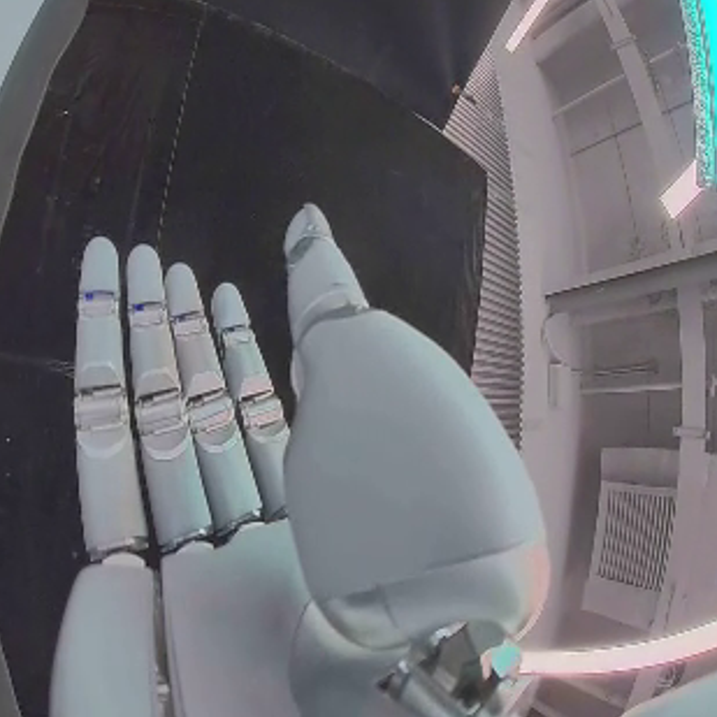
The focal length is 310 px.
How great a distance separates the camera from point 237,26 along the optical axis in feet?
2.065

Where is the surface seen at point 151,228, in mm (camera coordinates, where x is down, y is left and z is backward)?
(-228, 455, -572)

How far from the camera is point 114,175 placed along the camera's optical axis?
51.2 cm

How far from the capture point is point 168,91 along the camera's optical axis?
0.559 metres

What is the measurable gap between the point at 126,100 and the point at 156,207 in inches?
9.61

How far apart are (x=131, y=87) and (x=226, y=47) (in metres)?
0.270

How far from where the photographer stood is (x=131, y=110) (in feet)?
1.686

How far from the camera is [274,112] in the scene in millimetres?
693

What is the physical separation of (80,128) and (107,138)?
73mm

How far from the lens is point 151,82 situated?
53.4cm

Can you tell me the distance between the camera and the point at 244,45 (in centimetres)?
64.7

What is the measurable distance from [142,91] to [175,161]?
0.599ft

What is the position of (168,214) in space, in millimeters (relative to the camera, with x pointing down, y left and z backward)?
(-259, 427, -592)

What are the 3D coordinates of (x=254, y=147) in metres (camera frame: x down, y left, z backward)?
(-0.417, 0.251, -0.671)

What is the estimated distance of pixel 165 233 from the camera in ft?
1.944

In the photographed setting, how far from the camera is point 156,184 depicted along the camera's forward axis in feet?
1.865
